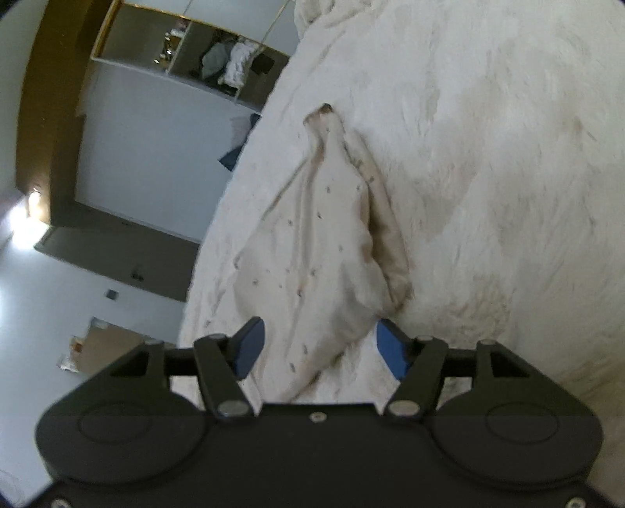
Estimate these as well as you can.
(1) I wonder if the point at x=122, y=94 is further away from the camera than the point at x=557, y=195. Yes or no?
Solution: yes
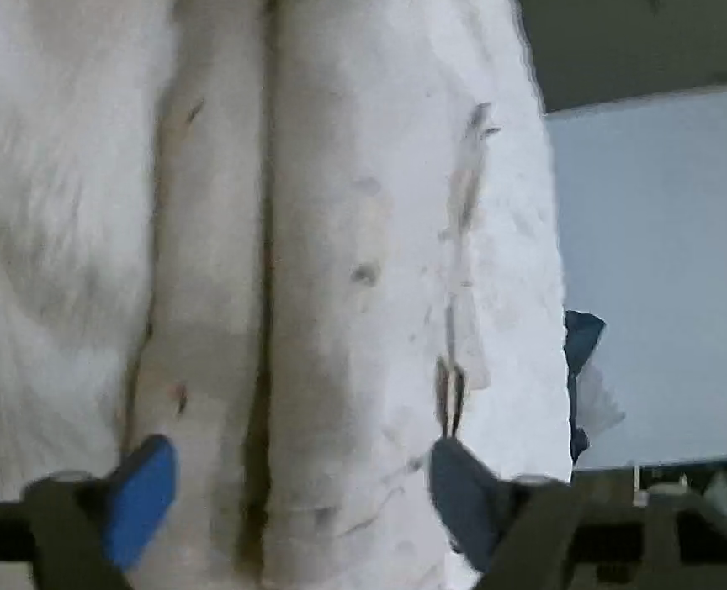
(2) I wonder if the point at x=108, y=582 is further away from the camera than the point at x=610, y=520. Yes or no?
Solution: no
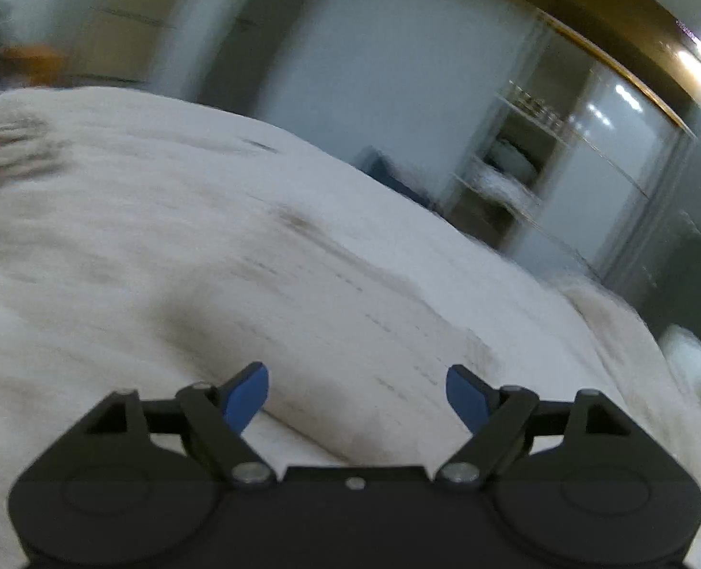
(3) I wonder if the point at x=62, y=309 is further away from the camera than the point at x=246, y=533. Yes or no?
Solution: yes
